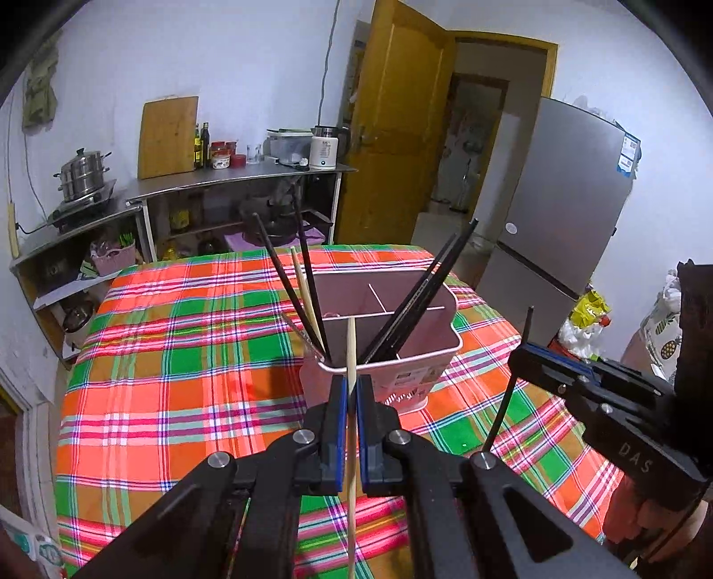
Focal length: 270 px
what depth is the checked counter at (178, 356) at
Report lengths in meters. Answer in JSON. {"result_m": 0.304}
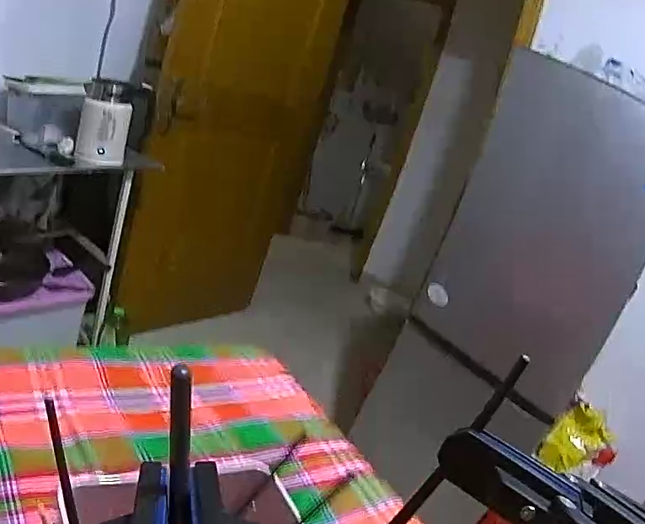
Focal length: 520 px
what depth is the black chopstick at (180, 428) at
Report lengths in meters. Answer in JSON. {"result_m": 0.106}
